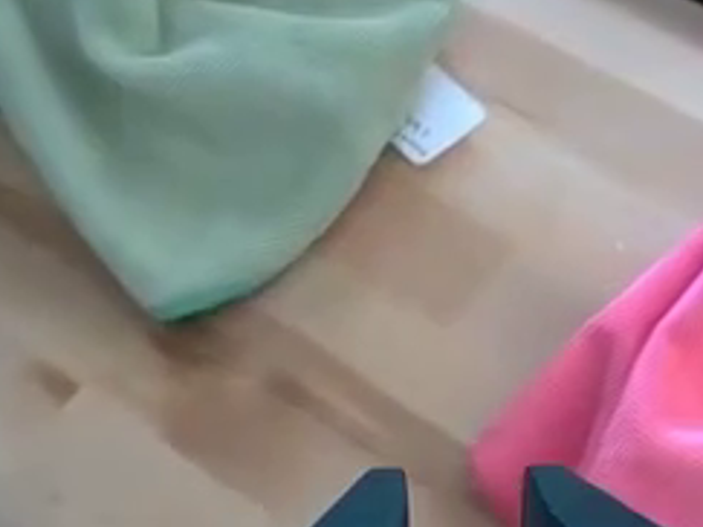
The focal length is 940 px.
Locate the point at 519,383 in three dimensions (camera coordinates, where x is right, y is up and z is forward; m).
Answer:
(0.058, -0.041, 0.321)

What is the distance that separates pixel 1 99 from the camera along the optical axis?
1.138 ft

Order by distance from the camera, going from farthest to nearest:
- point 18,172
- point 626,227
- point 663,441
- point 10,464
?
point 18,172 > point 626,227 > point 10,464 > point 663,441

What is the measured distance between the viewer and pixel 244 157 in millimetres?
338

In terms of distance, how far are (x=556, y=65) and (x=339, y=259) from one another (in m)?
0.12

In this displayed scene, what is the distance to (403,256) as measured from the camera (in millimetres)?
347

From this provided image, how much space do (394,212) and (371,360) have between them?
6.0cm

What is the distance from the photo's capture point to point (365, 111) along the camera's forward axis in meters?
0.34

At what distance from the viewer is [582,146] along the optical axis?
1.197 feet

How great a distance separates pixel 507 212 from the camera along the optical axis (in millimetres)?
353

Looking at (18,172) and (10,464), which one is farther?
(18,172)

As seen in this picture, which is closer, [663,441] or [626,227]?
[663,441]

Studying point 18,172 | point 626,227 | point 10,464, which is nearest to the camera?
point 10,464

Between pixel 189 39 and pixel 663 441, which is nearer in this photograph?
pixel 663 441

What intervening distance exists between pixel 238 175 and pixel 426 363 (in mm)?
93

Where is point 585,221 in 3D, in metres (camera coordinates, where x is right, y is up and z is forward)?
(0.087, 0.015, 0.349)

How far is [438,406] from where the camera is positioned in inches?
12.56

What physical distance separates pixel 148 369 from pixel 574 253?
6.21 inches

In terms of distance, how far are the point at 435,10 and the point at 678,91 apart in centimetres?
10.3

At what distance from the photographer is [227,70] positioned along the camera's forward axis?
1.084 ft

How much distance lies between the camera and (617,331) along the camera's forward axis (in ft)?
0.94

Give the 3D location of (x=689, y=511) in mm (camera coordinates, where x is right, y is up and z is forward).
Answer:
(95, -69, 254)

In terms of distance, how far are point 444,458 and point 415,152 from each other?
121mm
